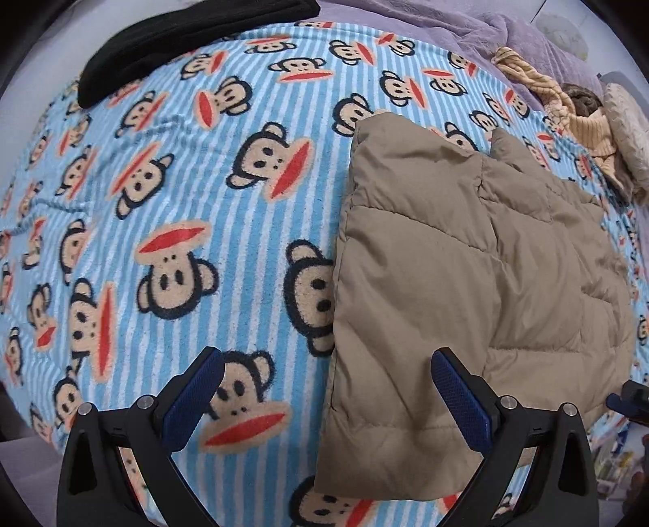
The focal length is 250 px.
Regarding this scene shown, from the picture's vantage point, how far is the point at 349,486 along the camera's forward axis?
4.32 inches

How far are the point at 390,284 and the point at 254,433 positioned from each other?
0.452 ft

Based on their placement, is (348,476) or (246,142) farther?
(246,142)

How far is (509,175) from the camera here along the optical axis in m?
0.16

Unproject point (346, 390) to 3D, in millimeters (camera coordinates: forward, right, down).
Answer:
(118, 10, 57)

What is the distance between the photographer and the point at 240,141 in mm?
206

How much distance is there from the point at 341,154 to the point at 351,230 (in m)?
0.12

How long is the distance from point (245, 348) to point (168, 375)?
0.07 m

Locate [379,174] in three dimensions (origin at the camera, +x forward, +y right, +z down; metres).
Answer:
(0.143, 0.033, -0.063)

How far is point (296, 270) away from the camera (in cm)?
18.5

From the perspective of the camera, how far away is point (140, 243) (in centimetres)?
17.1

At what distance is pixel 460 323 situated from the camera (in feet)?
0.43

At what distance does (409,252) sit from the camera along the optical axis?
0.13m

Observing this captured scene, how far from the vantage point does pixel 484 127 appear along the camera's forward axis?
26.9 cm

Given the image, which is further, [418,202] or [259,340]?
[259,340]

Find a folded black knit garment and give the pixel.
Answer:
(178, 36)

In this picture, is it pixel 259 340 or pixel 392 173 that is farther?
pixel 259 340

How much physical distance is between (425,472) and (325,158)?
0.26 metres
